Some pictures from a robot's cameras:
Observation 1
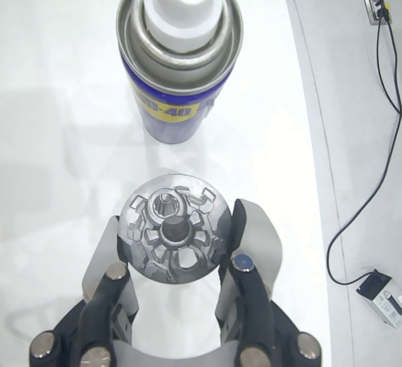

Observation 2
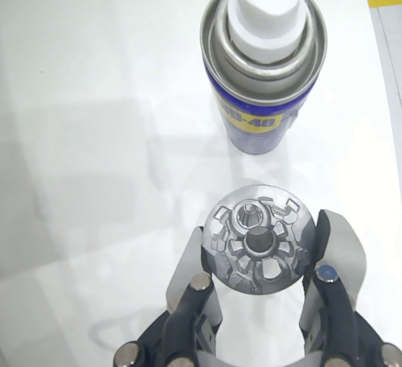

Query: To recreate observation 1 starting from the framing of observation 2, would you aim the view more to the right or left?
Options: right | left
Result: right
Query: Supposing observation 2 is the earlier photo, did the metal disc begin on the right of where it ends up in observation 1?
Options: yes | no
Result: yes
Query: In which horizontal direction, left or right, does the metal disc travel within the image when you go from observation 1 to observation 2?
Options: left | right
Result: right
